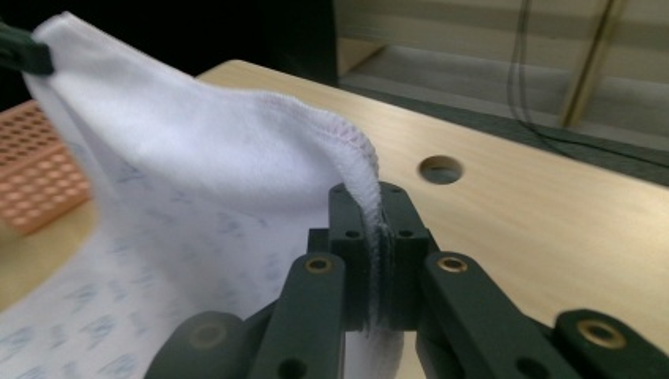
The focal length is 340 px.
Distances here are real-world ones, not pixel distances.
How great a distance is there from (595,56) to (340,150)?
1391mm

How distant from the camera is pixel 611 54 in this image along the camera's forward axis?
1096 mm

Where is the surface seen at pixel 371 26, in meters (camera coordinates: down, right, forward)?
(-0.728, 0.168, 1.527)

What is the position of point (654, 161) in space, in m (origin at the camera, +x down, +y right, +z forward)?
(-0.092, 1.081, 1.151)

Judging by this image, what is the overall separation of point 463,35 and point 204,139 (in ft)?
4.588

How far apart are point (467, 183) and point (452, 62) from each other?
153.3 cm

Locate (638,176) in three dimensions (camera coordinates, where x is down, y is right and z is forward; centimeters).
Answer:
(-4.3, 100.6, 112.5)

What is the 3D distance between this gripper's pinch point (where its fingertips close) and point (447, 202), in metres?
0.255

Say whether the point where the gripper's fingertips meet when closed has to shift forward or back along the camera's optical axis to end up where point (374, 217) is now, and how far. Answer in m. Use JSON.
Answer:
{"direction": "back", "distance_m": 0.020}

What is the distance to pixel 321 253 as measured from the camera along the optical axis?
74 mm

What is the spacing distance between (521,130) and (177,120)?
4.779 ft

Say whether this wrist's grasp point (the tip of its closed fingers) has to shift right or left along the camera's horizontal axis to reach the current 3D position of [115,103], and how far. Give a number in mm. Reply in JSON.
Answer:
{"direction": "left", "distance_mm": 150}

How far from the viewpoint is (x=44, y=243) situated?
1.332 feet

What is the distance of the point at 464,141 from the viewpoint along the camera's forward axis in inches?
16.07

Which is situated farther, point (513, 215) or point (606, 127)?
point (606, 127)

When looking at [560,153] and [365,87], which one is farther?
[365,87]

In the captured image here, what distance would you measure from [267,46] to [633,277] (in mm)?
1378

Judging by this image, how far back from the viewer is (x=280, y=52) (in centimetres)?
140.8

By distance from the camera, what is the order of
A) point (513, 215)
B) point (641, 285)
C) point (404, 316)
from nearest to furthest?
point (404, 316)
point (641, 285)
point (513, 215)

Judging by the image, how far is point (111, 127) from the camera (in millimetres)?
218

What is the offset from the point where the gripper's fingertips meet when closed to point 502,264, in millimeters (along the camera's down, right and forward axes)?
(57, 132, 174)

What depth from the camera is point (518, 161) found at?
0.368 m

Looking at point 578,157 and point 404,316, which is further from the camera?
point 578,157

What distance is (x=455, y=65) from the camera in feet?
5.451

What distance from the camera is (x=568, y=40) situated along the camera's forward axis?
3.728 ft

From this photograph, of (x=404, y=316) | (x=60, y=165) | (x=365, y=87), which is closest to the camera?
(x=404, y=316)
